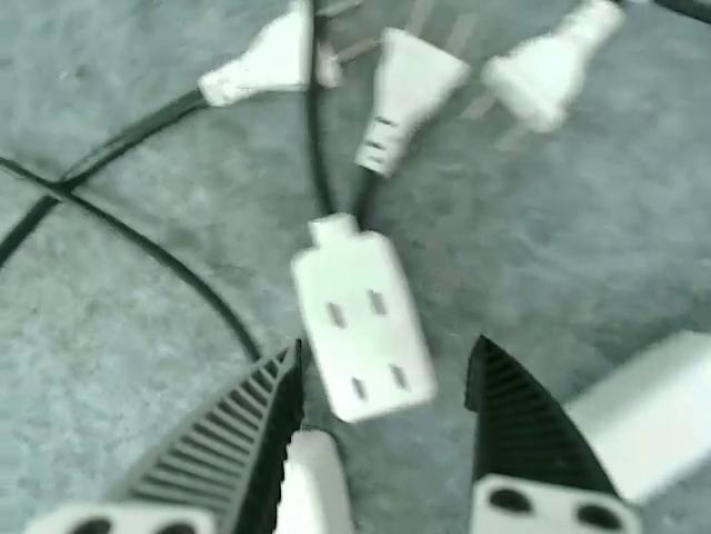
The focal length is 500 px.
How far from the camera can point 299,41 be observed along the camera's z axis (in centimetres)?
14.4

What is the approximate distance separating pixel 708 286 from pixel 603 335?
3.4 centimetres

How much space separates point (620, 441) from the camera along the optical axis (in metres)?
0.13

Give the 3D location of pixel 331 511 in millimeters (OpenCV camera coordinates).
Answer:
(-7, 71, 147)

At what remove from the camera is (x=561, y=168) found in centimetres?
15.4

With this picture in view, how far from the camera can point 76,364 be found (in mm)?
167

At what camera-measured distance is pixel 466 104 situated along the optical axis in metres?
0.15

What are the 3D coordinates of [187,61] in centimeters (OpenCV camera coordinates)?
(-5.2, -6.5, 15.8)

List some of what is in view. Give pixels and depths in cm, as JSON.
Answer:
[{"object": "outlet socket", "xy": [362, 333], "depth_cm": 12.6}]

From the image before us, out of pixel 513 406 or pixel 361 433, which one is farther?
pixel 361 433

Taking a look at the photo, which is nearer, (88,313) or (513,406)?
(513,406)

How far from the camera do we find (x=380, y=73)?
155 mm

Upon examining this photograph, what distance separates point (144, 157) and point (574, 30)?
0.13 m

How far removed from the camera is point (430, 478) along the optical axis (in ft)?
0.54

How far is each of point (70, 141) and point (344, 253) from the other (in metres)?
0.10

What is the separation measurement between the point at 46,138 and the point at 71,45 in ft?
0.10

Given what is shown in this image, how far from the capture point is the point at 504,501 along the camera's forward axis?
7.4 cm

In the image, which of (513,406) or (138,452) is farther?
(138,452)
